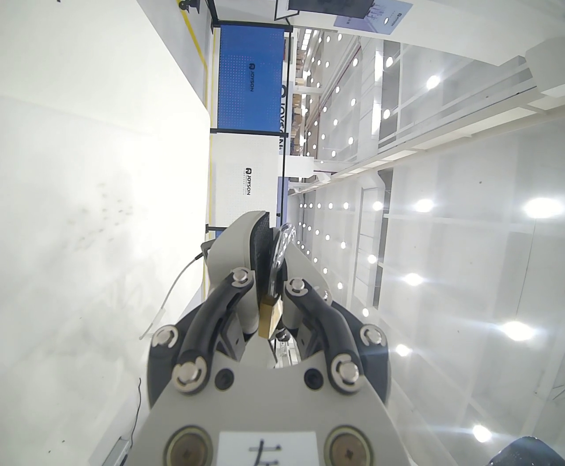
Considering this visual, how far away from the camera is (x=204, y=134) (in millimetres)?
630

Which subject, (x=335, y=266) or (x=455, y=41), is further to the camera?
(x=335, y=266)

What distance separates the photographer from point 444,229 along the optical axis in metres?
3.820

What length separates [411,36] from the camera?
260.3 cm

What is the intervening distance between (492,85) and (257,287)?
4770 mm

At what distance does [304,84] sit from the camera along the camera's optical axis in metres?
5.914

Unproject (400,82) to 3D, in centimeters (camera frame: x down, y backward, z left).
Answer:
(-301.7, -402.2, -250.0)

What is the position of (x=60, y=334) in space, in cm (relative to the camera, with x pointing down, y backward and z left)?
(10.3, -19.9, 21.9)

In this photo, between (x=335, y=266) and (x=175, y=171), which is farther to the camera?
(x=335, y=266)

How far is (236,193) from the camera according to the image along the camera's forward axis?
10.153ft

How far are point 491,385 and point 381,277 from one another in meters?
2.640

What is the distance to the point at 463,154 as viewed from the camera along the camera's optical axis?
3.512 metres

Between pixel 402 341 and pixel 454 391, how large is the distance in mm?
1221

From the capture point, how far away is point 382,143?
4.569 metres

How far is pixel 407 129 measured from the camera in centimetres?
403.8

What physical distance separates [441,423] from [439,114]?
5887 mm

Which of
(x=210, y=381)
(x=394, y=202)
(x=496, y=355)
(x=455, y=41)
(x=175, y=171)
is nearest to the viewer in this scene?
(x=210, y=381)

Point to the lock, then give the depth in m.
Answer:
(270, 318), 0.119 m
